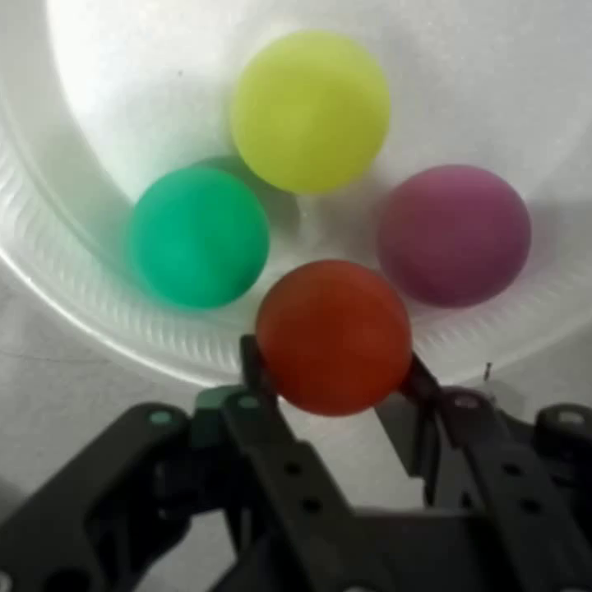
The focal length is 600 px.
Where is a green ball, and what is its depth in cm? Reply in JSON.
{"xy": [199, 235], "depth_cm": 16.1}
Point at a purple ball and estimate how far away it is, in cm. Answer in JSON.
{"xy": [455, 216], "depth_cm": 15.9}
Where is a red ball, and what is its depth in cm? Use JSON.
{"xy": [334, 339], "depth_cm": 14.2}
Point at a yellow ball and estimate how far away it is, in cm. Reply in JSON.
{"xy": [312, 101], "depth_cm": 14.6}
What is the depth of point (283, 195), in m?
0.187
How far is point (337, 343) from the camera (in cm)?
14.1
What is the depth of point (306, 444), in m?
0.105
